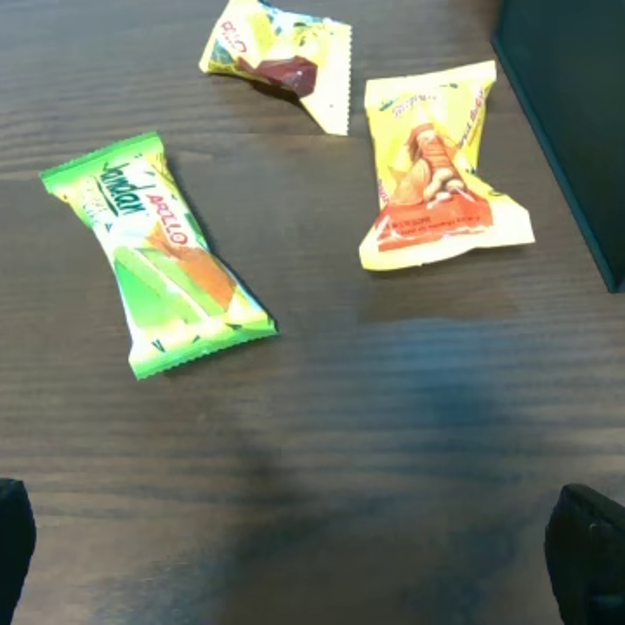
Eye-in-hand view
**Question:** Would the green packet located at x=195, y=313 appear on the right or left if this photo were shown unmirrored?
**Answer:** left

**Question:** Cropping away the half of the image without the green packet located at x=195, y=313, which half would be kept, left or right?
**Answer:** left

